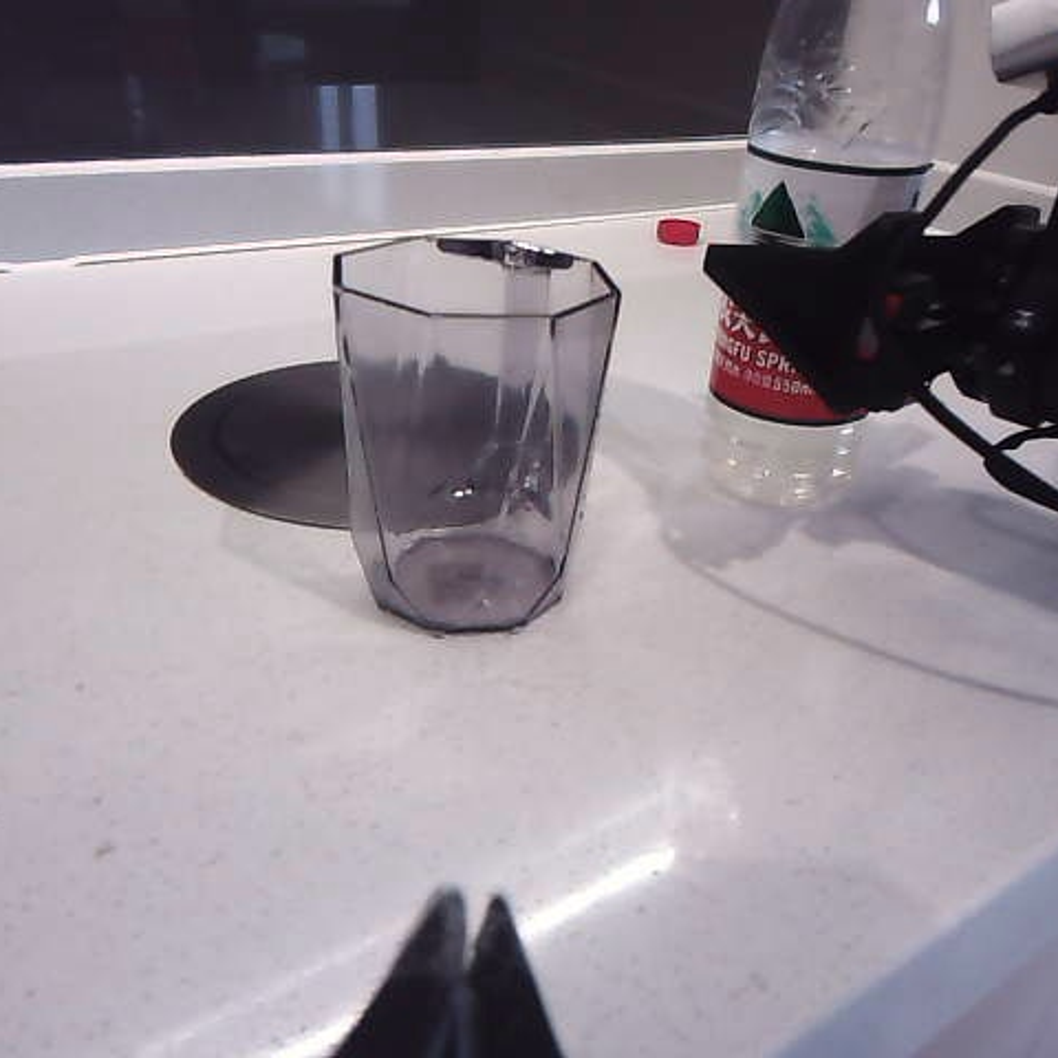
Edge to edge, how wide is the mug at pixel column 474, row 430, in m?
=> Approx. 0.070 m
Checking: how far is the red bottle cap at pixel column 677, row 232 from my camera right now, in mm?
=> Approx. 756 mm
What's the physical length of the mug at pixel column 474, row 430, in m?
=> Approx. 0.124 m
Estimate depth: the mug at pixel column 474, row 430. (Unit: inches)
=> Approx. 10.6 in
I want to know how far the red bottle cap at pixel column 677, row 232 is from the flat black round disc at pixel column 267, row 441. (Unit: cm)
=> Approx. 44.7 cm
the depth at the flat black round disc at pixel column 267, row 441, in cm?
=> Approx. 40.6 cm
